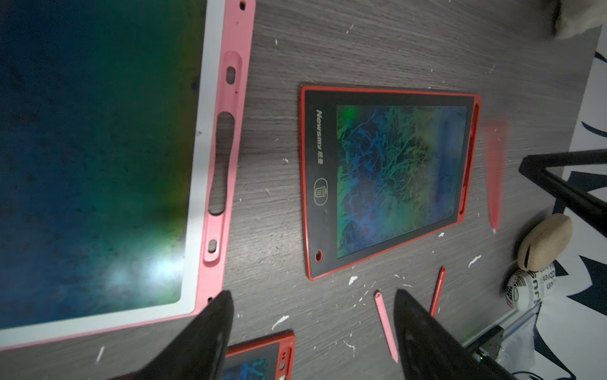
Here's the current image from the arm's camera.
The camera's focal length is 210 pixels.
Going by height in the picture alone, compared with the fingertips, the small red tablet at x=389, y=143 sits higher.
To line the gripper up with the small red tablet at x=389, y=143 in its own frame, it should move 0.07 metres right and 0.03 metres up.
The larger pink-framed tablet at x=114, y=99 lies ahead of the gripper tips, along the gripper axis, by 0.05 metres.
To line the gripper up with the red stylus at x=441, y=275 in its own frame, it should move 0.18 metres right and 0.14 metres down.
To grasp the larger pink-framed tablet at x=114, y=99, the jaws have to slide left.
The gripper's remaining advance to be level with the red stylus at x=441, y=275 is 0.14 metres.
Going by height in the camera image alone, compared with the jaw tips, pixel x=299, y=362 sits lower.
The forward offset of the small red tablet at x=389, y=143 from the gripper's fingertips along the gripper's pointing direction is 0.12 metres.
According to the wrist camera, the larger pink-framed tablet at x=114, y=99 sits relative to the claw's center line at 0.08 metres up.
